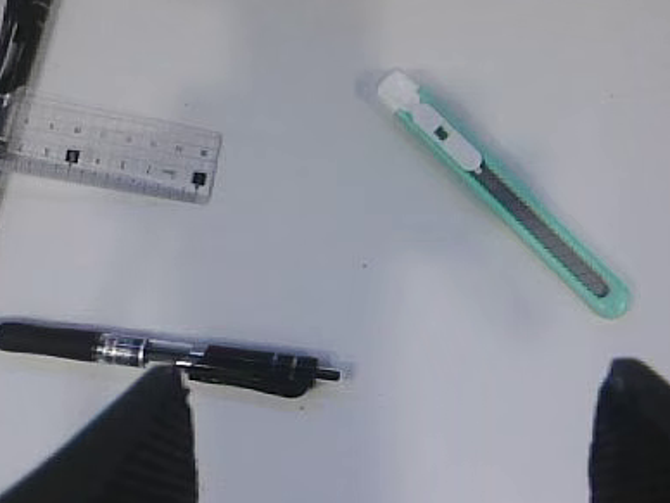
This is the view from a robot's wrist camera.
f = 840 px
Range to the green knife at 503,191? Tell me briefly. About 12.7 inches from the camera.
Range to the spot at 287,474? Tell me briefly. About 13.0 inches from the camera.
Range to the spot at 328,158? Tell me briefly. About 13.4 inches from the camera.
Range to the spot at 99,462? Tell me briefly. About 3.7 inches from the camera.
